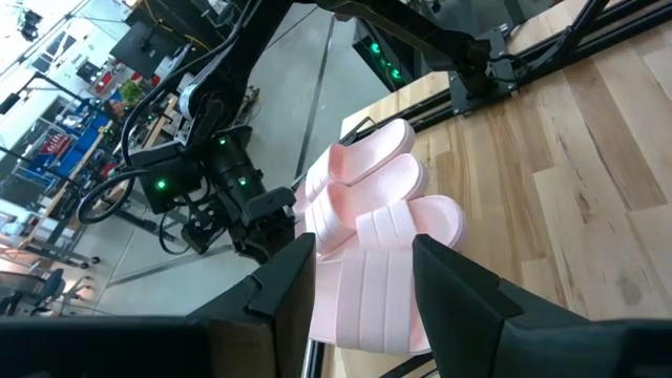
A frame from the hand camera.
Q1. Which way should you move, and how far in each direction, so you point directly at the wide strap seen at 374,299? Answer in a sentence.
A1. Lining up the fingers on the wide strap seen at 374,299 means moving them 3 centimetres to the right and 16 centimetres down.

Q2. Gripper-frame vertical error to the pink slide seen at 353,318? Answer in a sentence.
A2. In the eye-in-hand camera, the up/down gap between the gripper's aim and the pink slide seen at 353,318 is 18 centimetres down.

Q3. Would the gripper still be short of the wide strap seen at 374,299 after advancing 15 centimetres in the direction it points? (Y/N)
A3. Y

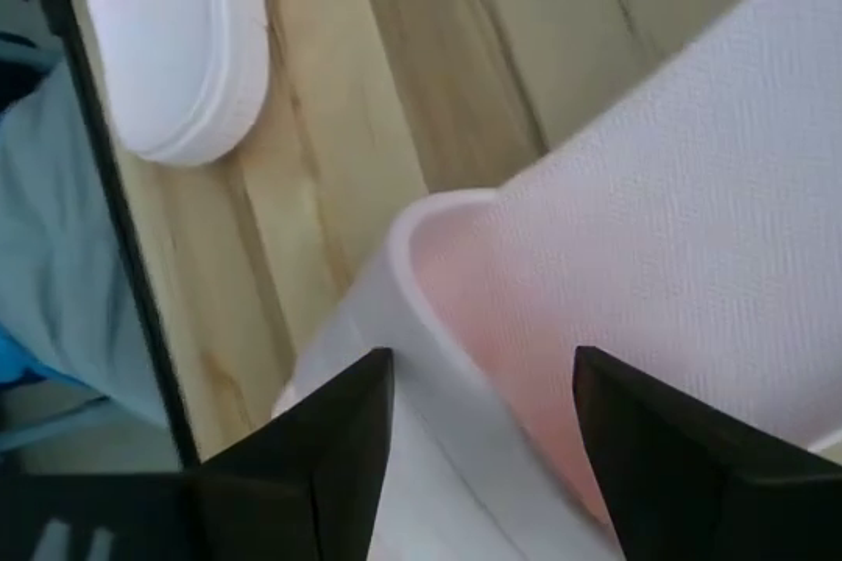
Q4. Which way should you move, and how far in each direction, so you point directly at the pink slide? Answer in a sentence.
A4. Lining up the fingers on the pink slide means moving them 5 centimetres to the right and 2 centimetres up.

Q5. Would the gripper still be short of the pink slide after advancing 5.5 centimetres in the direction it points? (Y/N)
A5. N

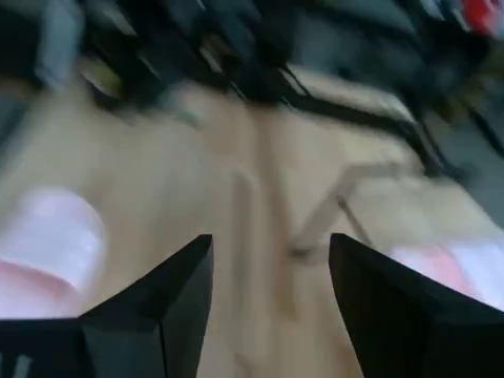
Q6. Which way should you move, and how far in each direction, so you point directly at the pink slide seen at 33,271? Answer in a sentence.
A6. Lining up the fingers on the pink slide seen at 33,271 means moving them 21 centimetres to the left and 13 centimetres down.

Q7. Would the gripper still be short of the pink slide seen at 33,271 after advancing 40 centimetres in the direction it points? (Y/N)
A7. N

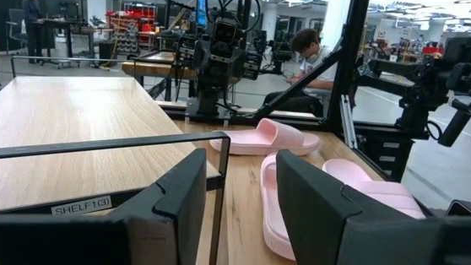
Q8. Which way should you move, and how far in each direction, so you point directly at the pink slide seen at 388,192? Answer in a sentence.
A8. Lining up the fingers on the pink slide seen at 388,192 means moving them 22 centimetres to the right and 17 centimetres down.

Q9. Would the gripper still be short of the pink slide seen at 388,192 after advancing 10 centimetres in the direction it points? (Y/N)
A9. Y

